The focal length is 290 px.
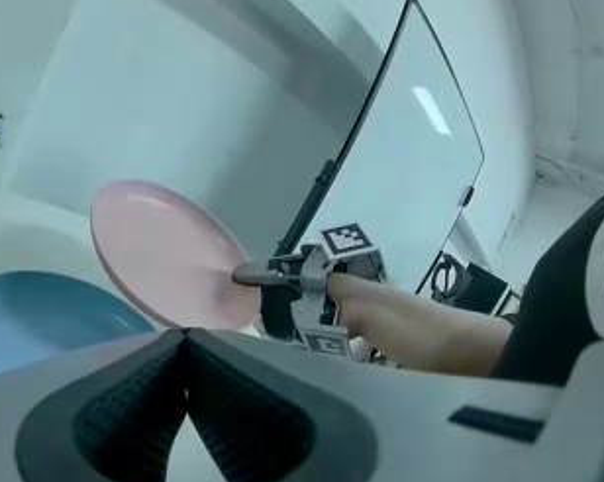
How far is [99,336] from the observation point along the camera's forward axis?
302mm

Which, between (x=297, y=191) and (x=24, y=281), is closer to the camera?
(x=24, y=281)

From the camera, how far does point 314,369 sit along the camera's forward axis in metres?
0.085

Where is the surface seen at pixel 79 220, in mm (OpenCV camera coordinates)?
(-457, -29, 502)

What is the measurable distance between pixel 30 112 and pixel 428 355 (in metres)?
0.710

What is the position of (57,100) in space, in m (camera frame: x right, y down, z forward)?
(-0.573, -0.339, 0.497)

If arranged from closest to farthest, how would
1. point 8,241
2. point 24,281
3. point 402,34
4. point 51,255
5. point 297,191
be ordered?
point 24,281 < point 8,241 < point 51,255 < point 402,34 < point 297,191

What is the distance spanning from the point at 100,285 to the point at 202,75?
0.651 metres

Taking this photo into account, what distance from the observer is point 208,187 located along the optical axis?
36.40 inches

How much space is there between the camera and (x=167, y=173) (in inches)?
31.68

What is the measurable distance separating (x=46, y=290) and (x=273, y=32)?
94.2 centimetres

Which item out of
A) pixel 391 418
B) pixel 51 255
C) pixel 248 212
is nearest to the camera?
pixel 391 418

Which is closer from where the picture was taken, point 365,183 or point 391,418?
point 391,418

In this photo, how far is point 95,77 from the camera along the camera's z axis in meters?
0.534

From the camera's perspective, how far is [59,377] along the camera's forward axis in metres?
0.058

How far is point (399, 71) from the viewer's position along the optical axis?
83.5cm

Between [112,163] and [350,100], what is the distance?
0.943m

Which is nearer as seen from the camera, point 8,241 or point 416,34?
point 8,241

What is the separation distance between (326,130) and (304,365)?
1.168 meters

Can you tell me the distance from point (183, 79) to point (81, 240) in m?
0.534

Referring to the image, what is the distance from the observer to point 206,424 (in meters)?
0.097

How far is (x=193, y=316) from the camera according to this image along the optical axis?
13.00 inches

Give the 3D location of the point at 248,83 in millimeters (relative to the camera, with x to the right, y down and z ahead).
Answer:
(-141, -488, 840)
